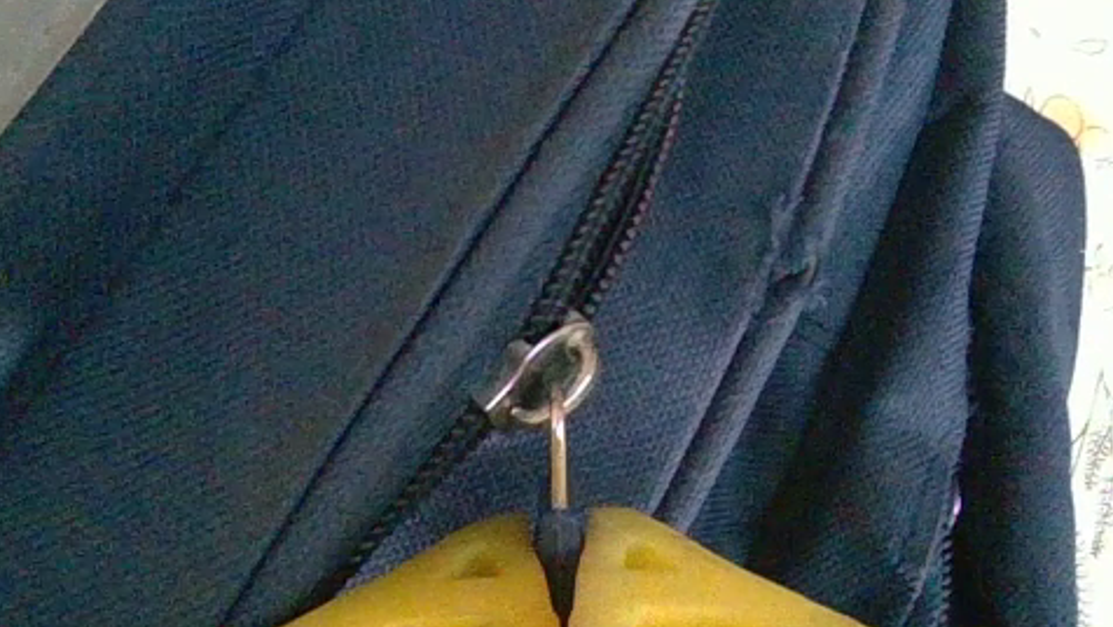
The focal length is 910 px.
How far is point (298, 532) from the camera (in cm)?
8.3
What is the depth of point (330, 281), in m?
0.090
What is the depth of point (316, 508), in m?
0.084
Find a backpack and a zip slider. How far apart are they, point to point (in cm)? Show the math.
Backpack: at (457, 15), depth ≈ 9.9 cm
Zip slider: at (560, 361), depth ≈ 9.7 cm
Offset in the image plane ≈ 3.9 cm
Depth offset = 9.9 − 9.7 = 0.2 cm
Straight-line distance = √(offset in the image plane² + depth offset²) = √(3.9² + 0.2²) = 3.9 cm
